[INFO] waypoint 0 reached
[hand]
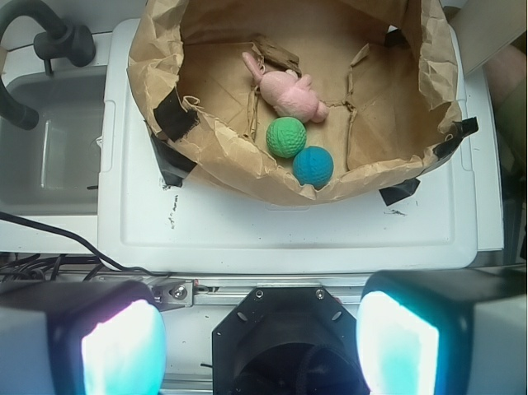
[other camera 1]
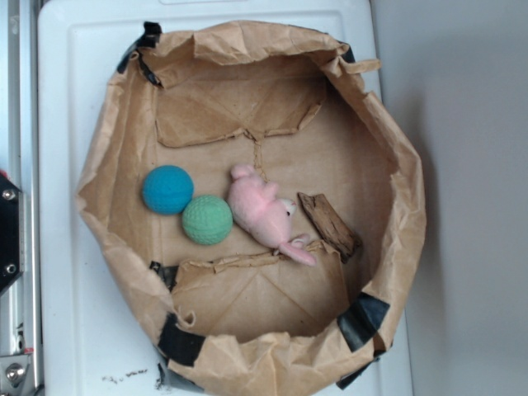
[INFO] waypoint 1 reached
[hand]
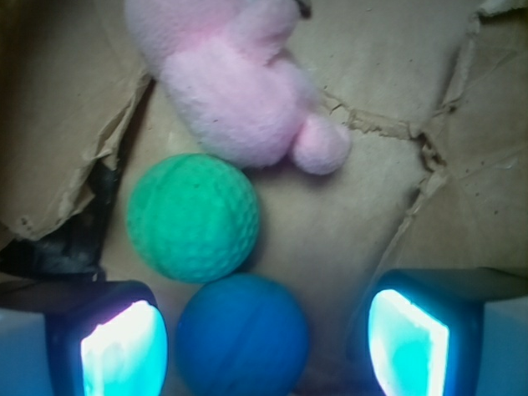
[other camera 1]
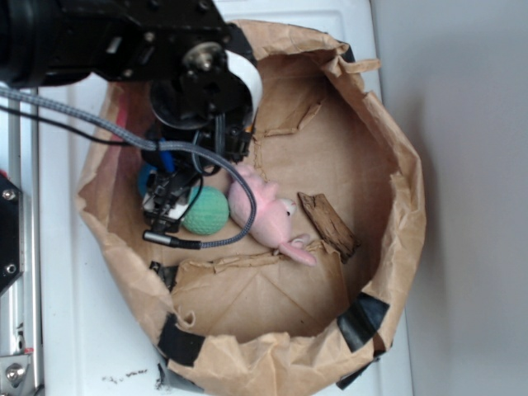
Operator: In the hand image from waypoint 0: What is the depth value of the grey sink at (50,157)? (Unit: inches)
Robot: I'd estimate 12.0 inches.
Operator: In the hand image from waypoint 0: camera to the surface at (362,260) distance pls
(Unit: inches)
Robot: About 11.3 inches.
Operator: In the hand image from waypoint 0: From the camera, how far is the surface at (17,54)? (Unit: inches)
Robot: About 12.6 inches from the camera.
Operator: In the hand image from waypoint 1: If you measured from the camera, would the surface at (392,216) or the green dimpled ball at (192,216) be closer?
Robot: The green dimpled ball at (192,216) is nearer the lens.
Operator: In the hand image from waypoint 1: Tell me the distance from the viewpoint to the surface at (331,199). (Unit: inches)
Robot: Its depth is about 4.0 inches.
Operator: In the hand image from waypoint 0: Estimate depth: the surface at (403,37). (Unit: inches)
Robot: Estimated at 10.9 inches.
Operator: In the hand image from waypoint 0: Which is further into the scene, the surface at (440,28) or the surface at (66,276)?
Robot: That's the surface at (66,276).
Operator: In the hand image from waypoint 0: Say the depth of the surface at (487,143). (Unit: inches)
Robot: Estimated at 11.6 inches.
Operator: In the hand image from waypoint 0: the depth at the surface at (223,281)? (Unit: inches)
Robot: Roughly 11.3 inches.
